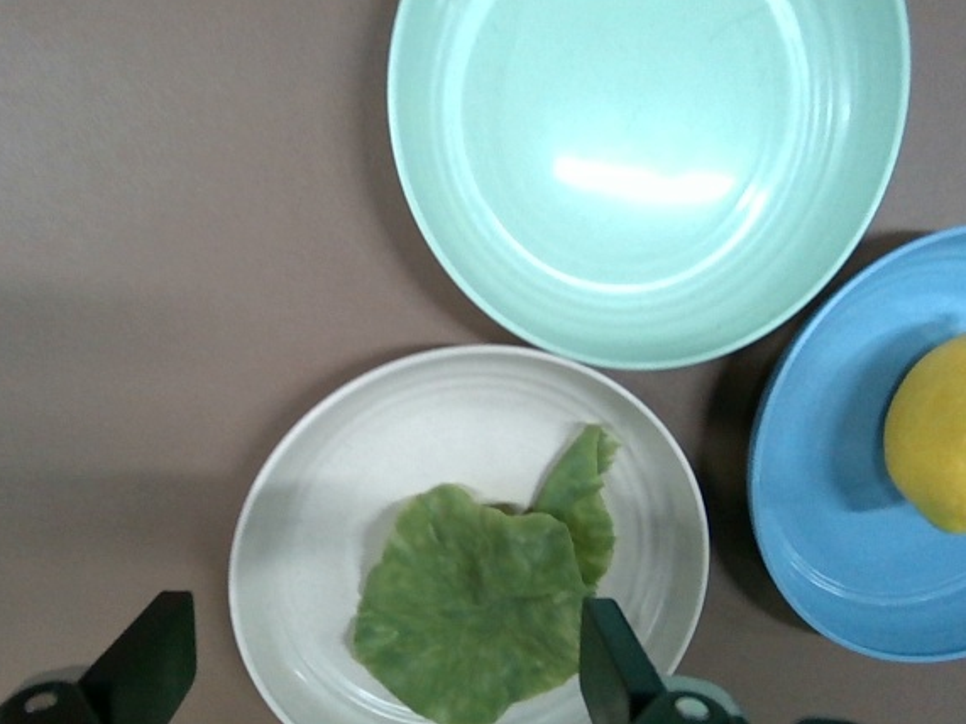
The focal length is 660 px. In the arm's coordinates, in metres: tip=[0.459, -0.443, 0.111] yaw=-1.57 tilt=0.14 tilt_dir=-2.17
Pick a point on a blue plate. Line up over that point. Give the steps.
Blue plate: at (831, 526)
Spot straight below the gripper: (373, 485)
Error right in the image ~ 0.214 m
Error up in the image ~ -0.033 m
Image right, in the arm's axes = (cos(yaw), sin(yaw)) = (cos(-1.57), sin(-1.57)) = (0.001, -1.000)
Image up, in the arm's axes = (-sin(yaw), cos(yaw)) = (1.000, 0.001)
Move = error right * image right + error up * image up = 0.214 * (0.001, -1.000) + (-0.033) * (1.000, 0.001) = (-0.033, -0.214) m
Goal = tip + move = (0.459, -0.443) + (-0.033, -0.214) = (0.426, -0.657) m
Distance to move = sqrt((-0.033)**2 + (-0.214)**2) = 0.217 m
Already lined up (within 0.02 m)? 0.217 >= 0.02, so no
